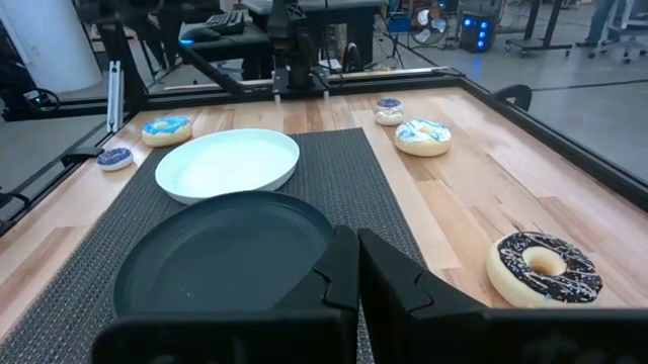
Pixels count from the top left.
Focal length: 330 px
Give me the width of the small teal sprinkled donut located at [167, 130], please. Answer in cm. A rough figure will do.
8
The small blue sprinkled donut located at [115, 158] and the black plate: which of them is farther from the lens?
small blue sprinkled donut
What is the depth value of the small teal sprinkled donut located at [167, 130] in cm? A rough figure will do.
55
